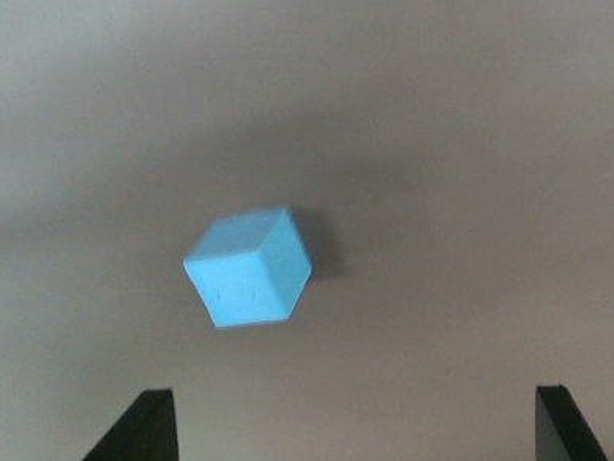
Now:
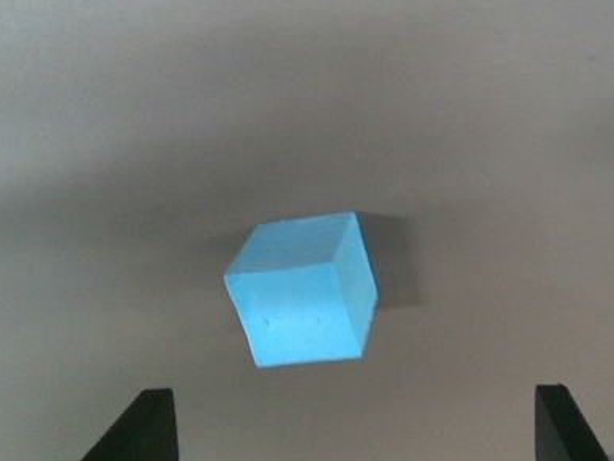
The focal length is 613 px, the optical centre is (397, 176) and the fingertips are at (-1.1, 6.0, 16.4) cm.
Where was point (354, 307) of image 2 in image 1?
[280, 284]
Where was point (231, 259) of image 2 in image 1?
[190, 249]
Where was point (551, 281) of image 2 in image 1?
[442, 256]
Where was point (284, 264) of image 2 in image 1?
[225, 254]
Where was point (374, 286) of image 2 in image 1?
[308, 263]
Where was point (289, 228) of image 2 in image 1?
[237, 222]
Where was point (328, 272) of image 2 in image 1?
[255, 260]
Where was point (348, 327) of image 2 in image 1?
[275, 299]
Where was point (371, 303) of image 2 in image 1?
[305, 277]
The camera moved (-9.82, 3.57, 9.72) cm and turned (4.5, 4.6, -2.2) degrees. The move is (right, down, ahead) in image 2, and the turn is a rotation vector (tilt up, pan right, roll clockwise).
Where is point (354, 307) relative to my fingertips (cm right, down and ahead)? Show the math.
Same point in image 1: (280, 284)
Lens distortion: small
Without the rotation = (280, 284) rotated by (-4.5, -4.6, 2.2) degrees = (220, 331)
Parallax in x = 220 - 354 = -134 px
Pixels from centre = 220 - 397 = -177 px
Depth = (focal length * move right - pixels from centre * move ahead) / parallax = (613 * (-9.82) - (-177) * 9.72) / (-134) = (-6019.66 - (-1720.44)) / (-134) = -4299.22 / (-134) = 32.1 cm
Right of the camera = (x - centre x) * depth / focal length = (354 - 397) * 32.1 / 613 = -2.3 cm
Down from the camera = (y - centre y) * depth / focal length = (307 - 176) * 32.1 / 613 = 6.9 cm
From the fingertips = (right, down, depth) - fingertips = (-2.3, 6.9, 32.1) - (-1.1, 6.0, 16.4) = (-1.2, 0.9, 15.7) cm
Between the fingers? no
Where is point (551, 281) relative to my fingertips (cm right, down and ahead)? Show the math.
Same point in image 1: (442, 256)
Lens distortion: small
Without the rotation = (442, 256) rotated by (-4.5, -4.6, 2.2) degrees = (389, 306)
Parallax in x = 389 - 551 = -162 px
Pixels from centre = 389 - 397 = -8 px
Depth = (focal length * move right - pixels from centre * move ahead) / parallax = (613 * (-9.82) - (-8) * 9.72) / (-162) = (-6019.66 - (-77.76)) / (-162) = -5941.9 / (-162) = 36.7 cm
Right of the camera = (x - centre x) * depth / focal length = (551 - 397) * 36.7 / 613 = 9.2 cm
Down from the camera = (y - centre y) * depth / focal length = (281 - 176) * 36.7 / 613 = 6.3 cm
From the fingertips = (right, down, depth) - fingertips = (9.2, 6.3, 36.7) - (-1.1, 6.0, 16.4) = (10.3, 0.3, 20.3) cm
Between the fingers? no
